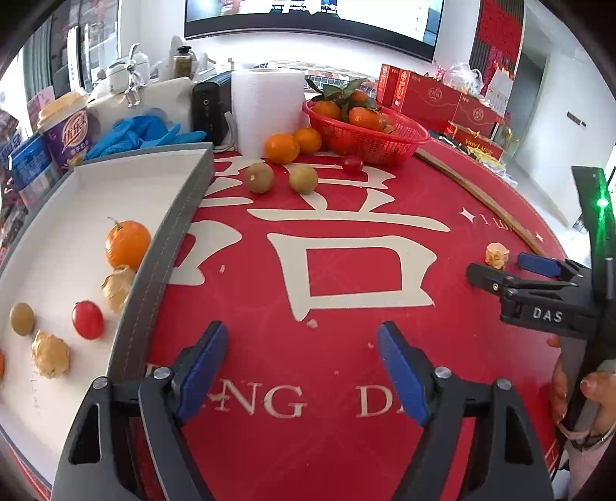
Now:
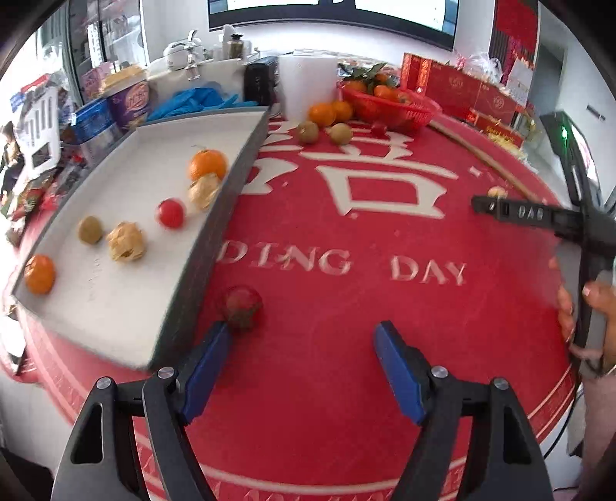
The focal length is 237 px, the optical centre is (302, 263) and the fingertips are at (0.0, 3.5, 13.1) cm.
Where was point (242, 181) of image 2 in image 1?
[169, 264]
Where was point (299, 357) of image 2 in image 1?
out of view
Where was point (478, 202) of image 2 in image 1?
[478, 275]
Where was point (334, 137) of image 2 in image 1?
[293, 184]
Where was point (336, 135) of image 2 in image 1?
[296, 182]
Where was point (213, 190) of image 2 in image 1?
[127, 292]
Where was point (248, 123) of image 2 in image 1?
[187, 166]
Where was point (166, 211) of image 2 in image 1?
[81, 319]
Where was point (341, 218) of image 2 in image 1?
[296, 326]
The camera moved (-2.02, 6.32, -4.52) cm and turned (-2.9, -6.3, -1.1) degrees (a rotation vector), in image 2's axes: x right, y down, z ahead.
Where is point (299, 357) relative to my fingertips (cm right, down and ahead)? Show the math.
Same point in image 1: out of view, so can't triangulate
Depth ≈ 11.4 cm
Right of the camera ≈ -0.2 cm
Down from the camera ≈ 4.8 cm
Offset = (right, down, depth) - fingertips = (-0.2, 4.8, 11.4) - (0.0, 3.5, 13.1) = (-0.2, 1.3, -1.7) cm
Between the fingers? yes
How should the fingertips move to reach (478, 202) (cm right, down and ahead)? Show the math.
Same point in image 1: (478, 275)
Lens distortion: too large to triangulate
Depth ≈ 17.3 cm
Right of the camera ≈ 16.7 cm
Down from the camera ≈ -5.8 cm
Offset = (right, down, depth) - fingertips = (16.7, -5.8, 17.3) - (0.0, 3.5, 13.1) = (16.7, -9.3, 4.2) cm
Between the fingers? no
